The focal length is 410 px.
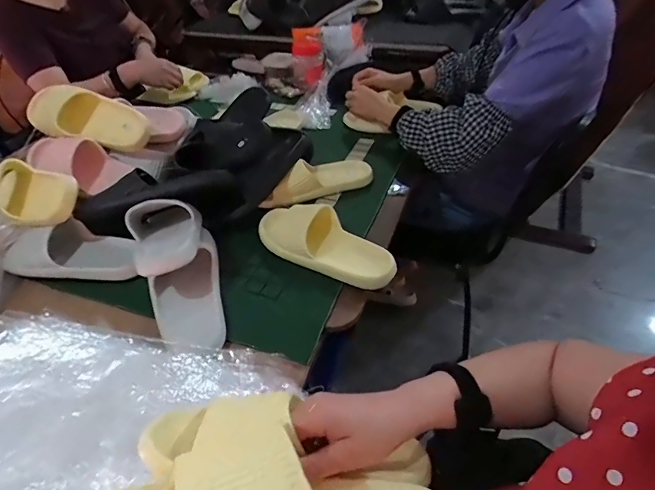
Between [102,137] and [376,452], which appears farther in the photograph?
[102,137]

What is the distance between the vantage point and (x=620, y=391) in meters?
0.297

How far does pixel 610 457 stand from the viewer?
246mm

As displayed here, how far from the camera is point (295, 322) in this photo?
590 millimetres

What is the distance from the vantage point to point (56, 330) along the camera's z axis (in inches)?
21.32

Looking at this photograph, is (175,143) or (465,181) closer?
(175,143)

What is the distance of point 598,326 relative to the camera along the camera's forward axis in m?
1.596

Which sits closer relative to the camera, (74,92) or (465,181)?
(74,92)

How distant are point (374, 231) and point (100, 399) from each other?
1.813ft

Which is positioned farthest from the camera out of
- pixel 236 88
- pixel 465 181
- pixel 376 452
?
pixel 236 88

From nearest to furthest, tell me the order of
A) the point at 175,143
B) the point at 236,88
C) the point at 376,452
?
the point at 376,452 < the point at 175,143 < the point at 236,88

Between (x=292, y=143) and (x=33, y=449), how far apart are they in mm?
664

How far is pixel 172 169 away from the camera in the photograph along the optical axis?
2.440ft

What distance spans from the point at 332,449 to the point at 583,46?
0.876 meters

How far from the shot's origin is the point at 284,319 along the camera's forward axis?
1.944ft

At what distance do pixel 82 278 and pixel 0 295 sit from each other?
134mm

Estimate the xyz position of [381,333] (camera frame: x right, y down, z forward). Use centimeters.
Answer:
(19.7, 32.0, 147.1)

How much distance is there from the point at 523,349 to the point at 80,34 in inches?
64.25

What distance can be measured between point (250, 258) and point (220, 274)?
2.40 inches

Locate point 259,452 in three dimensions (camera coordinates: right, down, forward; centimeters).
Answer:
(-4.9, 15.2, 29.7)

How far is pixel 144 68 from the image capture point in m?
1.220

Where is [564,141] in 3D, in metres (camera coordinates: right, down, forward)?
(0.548, -0.241, 0.943)

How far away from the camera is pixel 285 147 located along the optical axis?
88.1 centimetres
